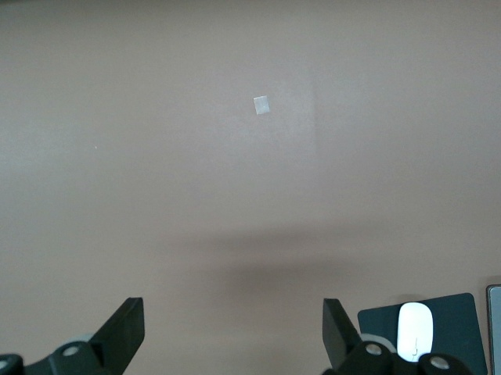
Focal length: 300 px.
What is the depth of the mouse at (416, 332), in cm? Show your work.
Physical size: about 6.0 cm
Edge pixels: (398, 331), (433, 333)
Apparent size = sqrt((433 - 398)^2 + (333 - 331)^2) = 35 px
Depth = focal length * physical size / apparent size = 300 * 6.0 / 35 = 51.4 cm
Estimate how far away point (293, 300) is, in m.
0.57
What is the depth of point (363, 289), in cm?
55.6
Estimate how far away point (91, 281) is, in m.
0.61
